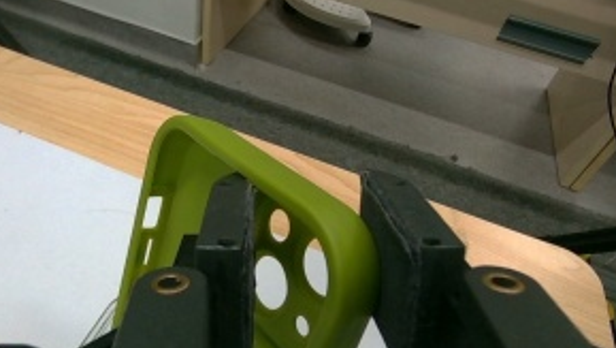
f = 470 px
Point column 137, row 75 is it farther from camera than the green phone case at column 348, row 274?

Yes

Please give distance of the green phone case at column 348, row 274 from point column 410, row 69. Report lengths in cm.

Roughly 176.4 cm

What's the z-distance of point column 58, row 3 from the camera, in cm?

Roughly 148.6 cm

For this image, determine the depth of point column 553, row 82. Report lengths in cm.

Roughly 179.2 cm

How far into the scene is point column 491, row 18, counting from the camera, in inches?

Roughly 46.3 in

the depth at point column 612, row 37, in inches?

Roughly 44.3 in

